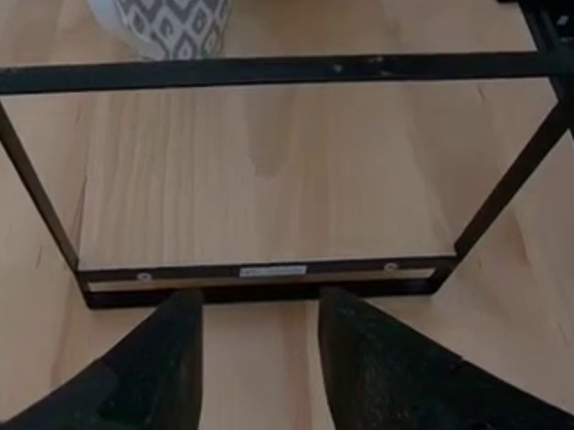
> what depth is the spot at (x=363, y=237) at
316 millimeters
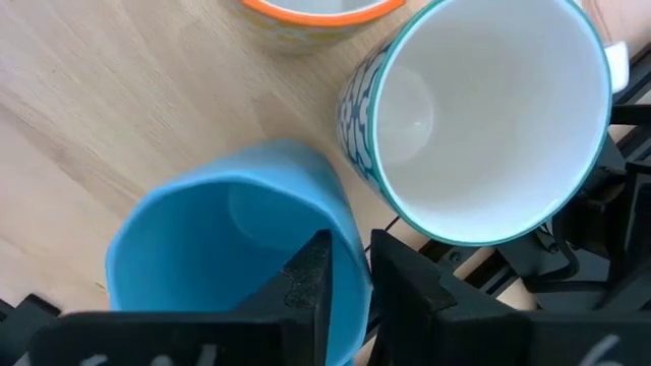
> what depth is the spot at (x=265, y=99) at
212 millimeters
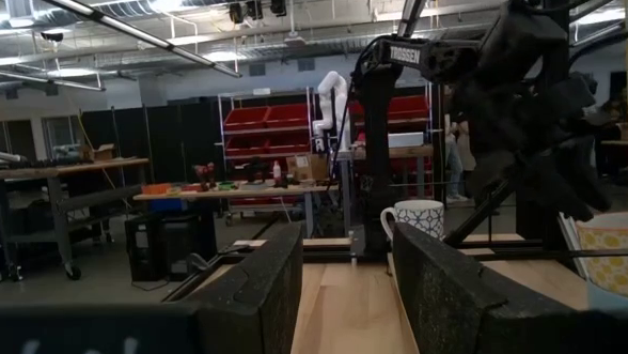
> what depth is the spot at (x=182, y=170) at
4281 millimeters
